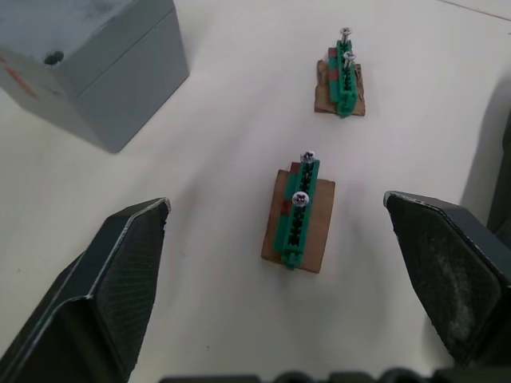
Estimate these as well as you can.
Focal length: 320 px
> To put a marker next to the lid on the side farthest from the small green terminal block at pixel x=300, y=187, should it go on the right or left of the lid in the photo?
left
> Say someone nudges the lid straight toward the middle of the picture. Would it slide left or right?
right
